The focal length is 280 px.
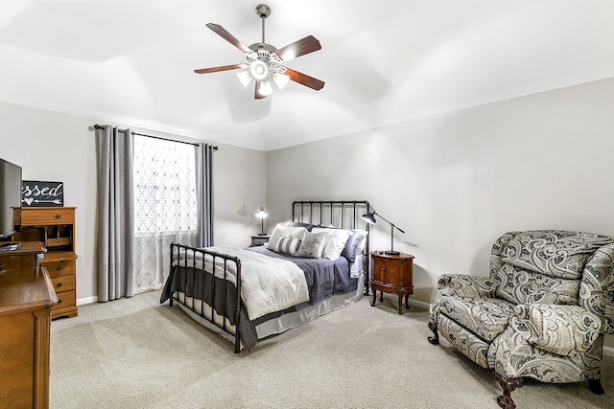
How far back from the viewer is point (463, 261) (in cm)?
343

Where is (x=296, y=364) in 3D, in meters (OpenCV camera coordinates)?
(-0.09, 1.39, 2.43)

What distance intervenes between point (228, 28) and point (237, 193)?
3.20 metres

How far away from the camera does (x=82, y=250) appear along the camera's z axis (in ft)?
12.4

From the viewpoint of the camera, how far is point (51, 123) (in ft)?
11.7

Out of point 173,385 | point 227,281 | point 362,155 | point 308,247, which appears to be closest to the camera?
point 173,385

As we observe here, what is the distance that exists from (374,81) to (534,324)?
296 cm

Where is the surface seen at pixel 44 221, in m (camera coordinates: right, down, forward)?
(-3.03, 0.20, 3.24)

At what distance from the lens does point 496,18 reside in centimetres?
246

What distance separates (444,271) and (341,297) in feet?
4.50

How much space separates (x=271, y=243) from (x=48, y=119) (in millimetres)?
3265

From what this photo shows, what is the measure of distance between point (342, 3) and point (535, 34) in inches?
69.4

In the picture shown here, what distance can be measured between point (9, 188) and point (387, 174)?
4105 millimetres

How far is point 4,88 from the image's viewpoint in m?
3.18

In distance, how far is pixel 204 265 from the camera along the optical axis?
3072 mm

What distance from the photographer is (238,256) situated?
342cm

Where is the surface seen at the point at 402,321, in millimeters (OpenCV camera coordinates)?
(1136, 1393, 3338)

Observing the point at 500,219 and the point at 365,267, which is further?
the point at 365,267

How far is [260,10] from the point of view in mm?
2475

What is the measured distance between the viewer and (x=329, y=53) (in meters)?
3.21

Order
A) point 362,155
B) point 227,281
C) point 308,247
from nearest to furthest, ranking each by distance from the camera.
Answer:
point 227,281 < point 308,247 < point 362,155

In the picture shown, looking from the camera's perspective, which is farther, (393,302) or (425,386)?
(393,302)
